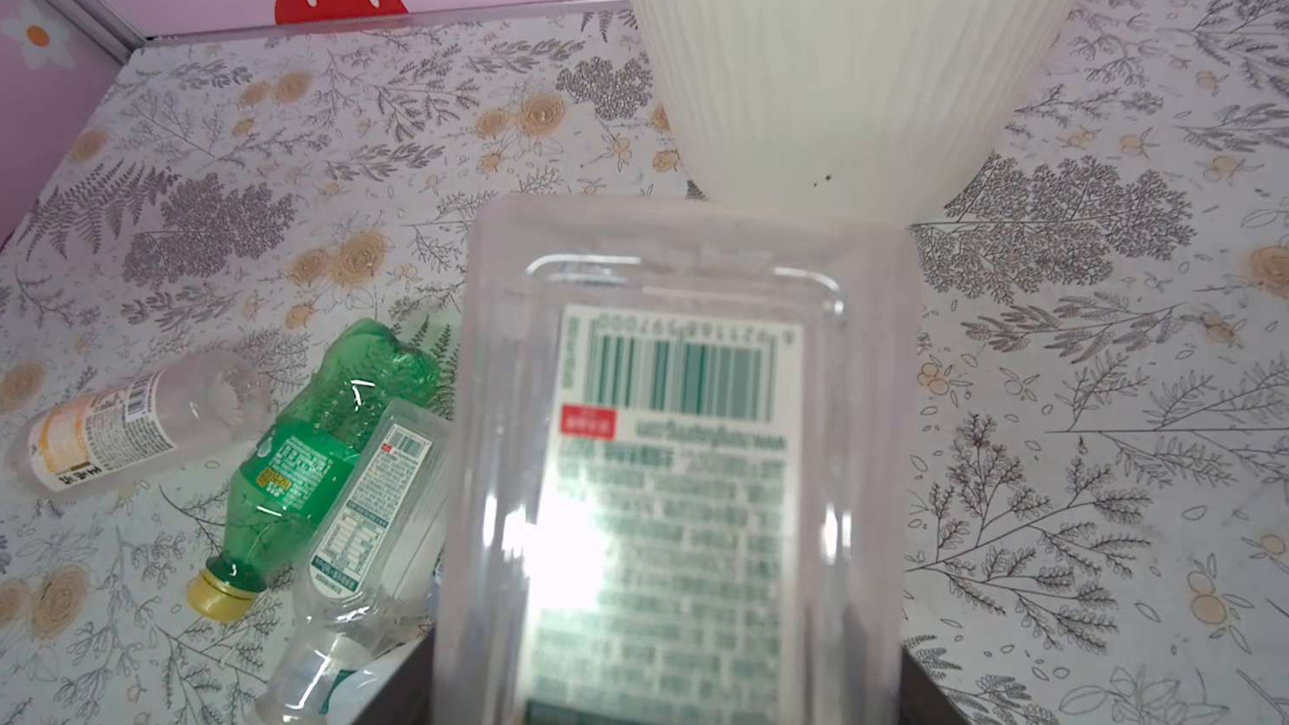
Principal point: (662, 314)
(1) Determine the 3D coordinates of the bar code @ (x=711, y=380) in the camera frame, defined as x right, y up, z forward, and express them in m.
Solution: (0.005, -0.007, 0.060)
(2) How is the green bottle positioned relative to the camera? Give its x, y, z in m, where the axes are x right, y up, z forward.
Solution: (-0.190, -0.078, 0.301)
